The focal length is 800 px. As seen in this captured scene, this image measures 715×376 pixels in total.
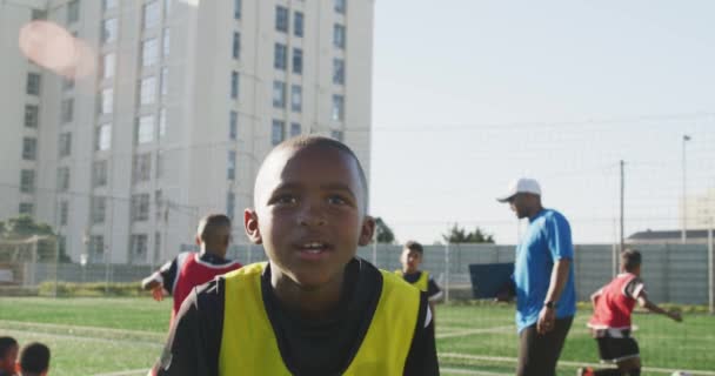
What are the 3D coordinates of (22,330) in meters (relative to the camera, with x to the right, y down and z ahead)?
(-5.47, 2.34, 13.15)

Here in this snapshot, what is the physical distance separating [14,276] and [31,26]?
110 ft

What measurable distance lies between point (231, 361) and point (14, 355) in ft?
13.6

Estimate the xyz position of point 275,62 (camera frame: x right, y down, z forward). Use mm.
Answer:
(-5213, -7988, 51281)

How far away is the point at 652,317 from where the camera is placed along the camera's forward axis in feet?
68.4

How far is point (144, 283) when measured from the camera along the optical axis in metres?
6.15

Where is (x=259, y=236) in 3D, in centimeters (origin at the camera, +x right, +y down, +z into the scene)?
(-24, 12, 198)

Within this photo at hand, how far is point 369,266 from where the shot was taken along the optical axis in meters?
2.03

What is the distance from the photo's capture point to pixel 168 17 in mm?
47781

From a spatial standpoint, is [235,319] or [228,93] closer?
[235,319]

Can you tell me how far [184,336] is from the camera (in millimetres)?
1820

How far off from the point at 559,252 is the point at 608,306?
2692 mm

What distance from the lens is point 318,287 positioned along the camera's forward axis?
186 centimetres

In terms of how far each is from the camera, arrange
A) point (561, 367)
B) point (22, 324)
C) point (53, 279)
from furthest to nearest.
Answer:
1. point (53, 279)
2. point (22, 324)
3. point (561, 367)

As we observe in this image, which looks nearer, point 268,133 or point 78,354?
point 78,354

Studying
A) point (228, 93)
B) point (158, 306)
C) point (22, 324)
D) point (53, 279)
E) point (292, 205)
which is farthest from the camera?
point (228, 93)

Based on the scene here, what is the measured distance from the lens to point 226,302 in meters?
1.88

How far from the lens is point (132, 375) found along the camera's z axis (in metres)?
7.96

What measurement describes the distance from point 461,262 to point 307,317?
2598 centimetres

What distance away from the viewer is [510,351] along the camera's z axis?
1111 cm

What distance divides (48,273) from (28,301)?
731cm

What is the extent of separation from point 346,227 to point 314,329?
26 cm

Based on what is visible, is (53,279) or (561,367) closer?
(561,367)
